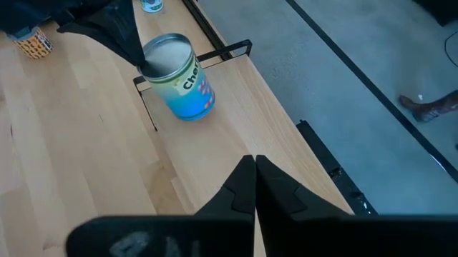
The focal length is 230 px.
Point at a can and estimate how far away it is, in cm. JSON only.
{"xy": [172, 71], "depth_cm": 25.6}
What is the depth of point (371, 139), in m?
1.493
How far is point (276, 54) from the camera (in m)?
1.716
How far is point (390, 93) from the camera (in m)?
1.660
